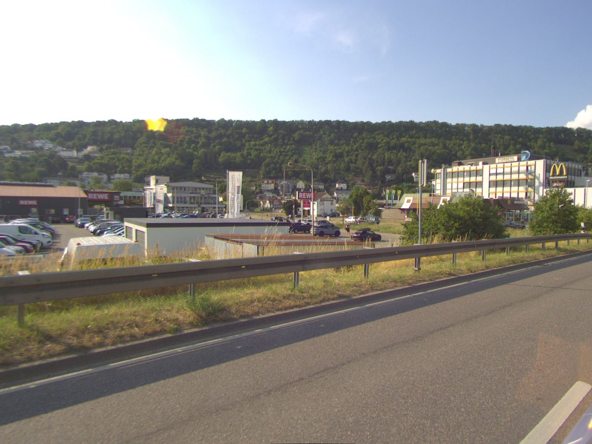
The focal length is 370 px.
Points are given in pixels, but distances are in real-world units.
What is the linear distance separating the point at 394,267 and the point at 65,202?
3357 inches

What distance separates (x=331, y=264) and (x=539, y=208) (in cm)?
2999

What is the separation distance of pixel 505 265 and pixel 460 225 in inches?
223

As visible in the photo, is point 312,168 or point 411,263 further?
point 312,168

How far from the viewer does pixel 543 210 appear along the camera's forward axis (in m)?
28.8

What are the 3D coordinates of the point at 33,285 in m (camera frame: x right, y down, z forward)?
(-2.80, 0.65, 4.08)

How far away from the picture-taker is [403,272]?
8.75 m

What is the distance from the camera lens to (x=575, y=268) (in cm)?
1080

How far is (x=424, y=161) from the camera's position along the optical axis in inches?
362

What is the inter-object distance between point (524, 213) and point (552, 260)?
70.7m

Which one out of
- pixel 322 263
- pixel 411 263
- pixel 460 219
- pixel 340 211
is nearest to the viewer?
pixel 322 263

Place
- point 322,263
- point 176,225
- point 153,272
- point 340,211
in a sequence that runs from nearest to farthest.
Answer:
point 153,272 → point 322,263 → point 176,225 → point 340,211

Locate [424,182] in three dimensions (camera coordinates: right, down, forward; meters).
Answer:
(3.26, -0.97, 9.17)

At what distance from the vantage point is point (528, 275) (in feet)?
31.4

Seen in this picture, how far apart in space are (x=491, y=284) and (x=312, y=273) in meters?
4.14

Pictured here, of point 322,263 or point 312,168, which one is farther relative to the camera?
point 312,168

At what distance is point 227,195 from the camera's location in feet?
107

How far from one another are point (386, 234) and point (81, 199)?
64647 millimetres

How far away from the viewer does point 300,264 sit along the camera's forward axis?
6.39m

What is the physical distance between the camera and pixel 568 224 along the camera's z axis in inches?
1088

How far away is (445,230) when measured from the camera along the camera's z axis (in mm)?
15730

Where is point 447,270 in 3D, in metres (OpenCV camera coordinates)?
(3.89, 1.19, 9.26)

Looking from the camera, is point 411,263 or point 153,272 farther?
point 411,263
